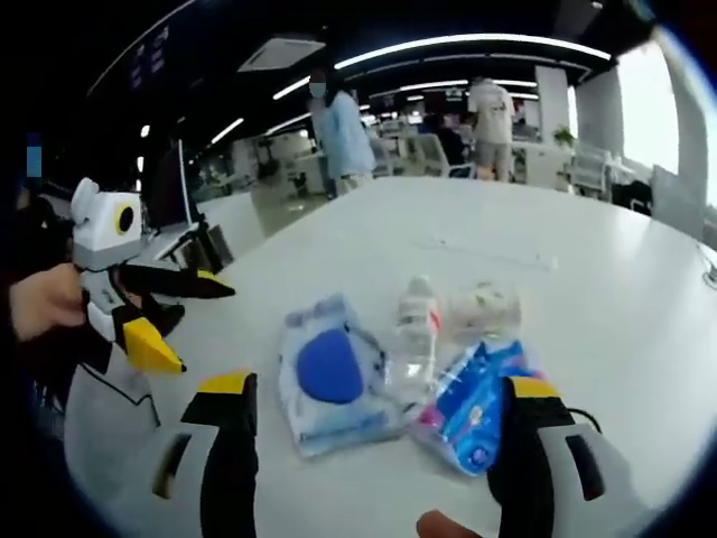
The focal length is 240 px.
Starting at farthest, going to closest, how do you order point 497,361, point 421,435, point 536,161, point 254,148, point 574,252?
point 254,148, point 536,161, point 574,252, point 497,361, point 421,435

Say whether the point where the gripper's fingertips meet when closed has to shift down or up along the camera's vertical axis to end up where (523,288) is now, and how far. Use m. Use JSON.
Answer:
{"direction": "up", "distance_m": 0.033}

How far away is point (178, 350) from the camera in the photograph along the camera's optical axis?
32.3 cm

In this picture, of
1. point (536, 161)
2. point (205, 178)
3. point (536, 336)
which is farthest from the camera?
point (205, 178)

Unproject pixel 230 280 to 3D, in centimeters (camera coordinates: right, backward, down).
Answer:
(-35.4, -51.1, 1.5)

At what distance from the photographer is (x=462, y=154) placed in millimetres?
2074

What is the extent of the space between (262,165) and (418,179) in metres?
5.068

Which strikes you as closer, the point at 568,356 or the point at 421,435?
the point at 421,435

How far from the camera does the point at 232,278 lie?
20.34 inches

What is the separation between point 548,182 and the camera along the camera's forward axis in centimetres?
216.5

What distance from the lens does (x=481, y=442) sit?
0.507 feet

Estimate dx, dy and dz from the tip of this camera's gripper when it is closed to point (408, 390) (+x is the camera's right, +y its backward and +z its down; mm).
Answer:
(26, -102, 68)

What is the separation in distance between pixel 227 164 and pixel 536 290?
558.9 centimetres

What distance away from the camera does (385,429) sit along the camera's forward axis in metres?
0.185

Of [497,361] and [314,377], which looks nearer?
[497,361]

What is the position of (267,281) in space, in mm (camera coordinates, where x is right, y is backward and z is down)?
(-226, -472, 15)

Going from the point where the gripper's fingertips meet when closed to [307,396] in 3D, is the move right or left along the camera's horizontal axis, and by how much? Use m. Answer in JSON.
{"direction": "left", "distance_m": 0.085}

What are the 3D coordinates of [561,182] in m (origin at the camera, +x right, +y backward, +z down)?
(2.327, -2.075, -1.143)

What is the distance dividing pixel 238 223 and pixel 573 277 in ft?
7.110

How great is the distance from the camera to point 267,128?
14.298 feet

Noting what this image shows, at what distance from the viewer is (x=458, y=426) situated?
16.0cm

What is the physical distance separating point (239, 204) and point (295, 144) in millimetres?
3610

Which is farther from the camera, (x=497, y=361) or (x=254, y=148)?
(x=254, y=148)

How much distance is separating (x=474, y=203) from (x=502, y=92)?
2.181 metres

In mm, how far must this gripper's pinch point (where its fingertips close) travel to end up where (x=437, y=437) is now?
96

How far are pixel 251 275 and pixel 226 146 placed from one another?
5251mm

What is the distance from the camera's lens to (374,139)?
267.9 centimetres
